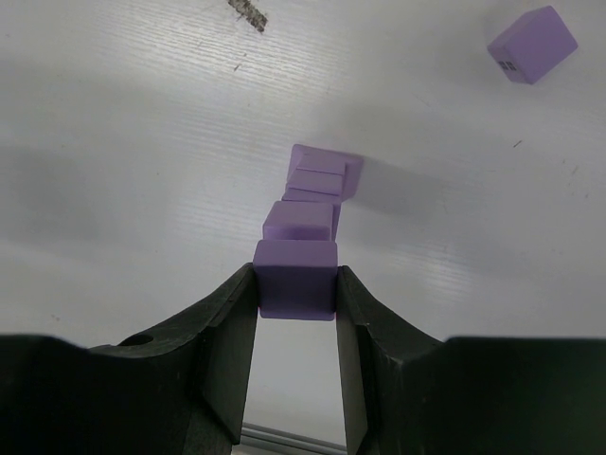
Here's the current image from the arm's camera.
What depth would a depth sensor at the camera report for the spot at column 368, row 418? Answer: 6.2cm
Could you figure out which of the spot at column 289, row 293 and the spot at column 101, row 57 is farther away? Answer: the spot at column 101, row 57
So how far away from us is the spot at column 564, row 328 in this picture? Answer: 31.5cm
